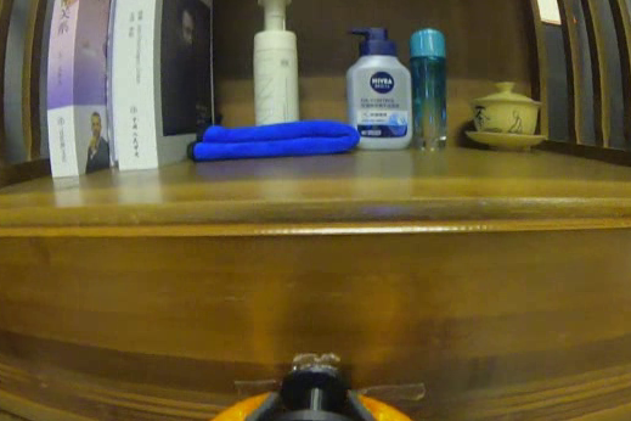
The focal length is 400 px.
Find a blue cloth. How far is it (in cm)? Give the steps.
Location: (309, 136)
Edges: (193, 144), (358, 135)
Size in the image = √((358 - 193)² + (144 - 135)²) = 165 px
Actual size ≈ 13.0 cm
Distance = focal length · actual size / size in the image = 400 · 13.0 / 165 = 31.5 cm
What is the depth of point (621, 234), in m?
0.118
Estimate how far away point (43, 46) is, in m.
0.255
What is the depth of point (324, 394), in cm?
12.8
